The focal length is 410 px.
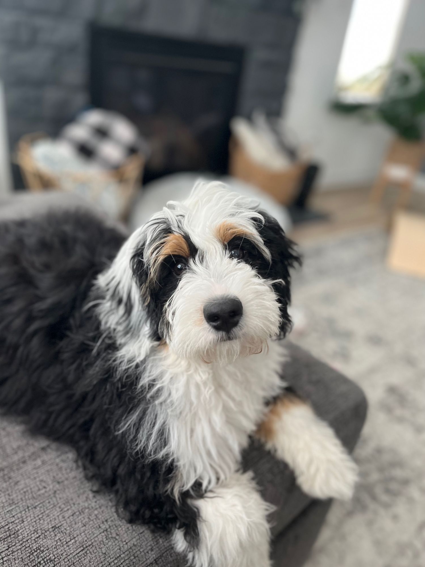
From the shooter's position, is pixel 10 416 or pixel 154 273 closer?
pixel 154 273

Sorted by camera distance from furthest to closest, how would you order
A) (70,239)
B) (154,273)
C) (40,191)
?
(40,191) > (70,239) > (154,273)

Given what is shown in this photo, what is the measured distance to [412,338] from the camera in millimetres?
2512

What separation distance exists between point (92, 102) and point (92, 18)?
1.73ft

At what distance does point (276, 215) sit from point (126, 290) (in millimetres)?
2295

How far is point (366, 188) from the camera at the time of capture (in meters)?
5.47

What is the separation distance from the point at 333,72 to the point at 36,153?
10.9ft

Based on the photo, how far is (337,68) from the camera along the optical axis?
4.38 meters

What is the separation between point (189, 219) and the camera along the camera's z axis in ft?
2.89

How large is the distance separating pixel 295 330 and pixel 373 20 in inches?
160

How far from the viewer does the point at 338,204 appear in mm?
4619

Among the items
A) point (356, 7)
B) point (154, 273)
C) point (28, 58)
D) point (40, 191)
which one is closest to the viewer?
point (154, 273)

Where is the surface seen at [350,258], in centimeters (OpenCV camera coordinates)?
(113, -21, 336)

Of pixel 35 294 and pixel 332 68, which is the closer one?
pixel 35 294

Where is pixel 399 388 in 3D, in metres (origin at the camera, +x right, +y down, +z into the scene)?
(0.95, 0.54, 2.09)

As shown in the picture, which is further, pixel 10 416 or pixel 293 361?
pixel 293 361

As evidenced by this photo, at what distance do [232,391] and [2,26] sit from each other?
2.66 meters

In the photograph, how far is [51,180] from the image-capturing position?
2.60 m

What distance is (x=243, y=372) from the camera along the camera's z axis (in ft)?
3.25

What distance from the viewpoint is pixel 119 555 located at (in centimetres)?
83

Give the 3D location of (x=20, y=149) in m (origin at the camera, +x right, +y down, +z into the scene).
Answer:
(-1.26, -0.88, 2.70)

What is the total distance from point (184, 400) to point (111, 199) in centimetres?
200

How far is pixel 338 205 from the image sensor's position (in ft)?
15.0
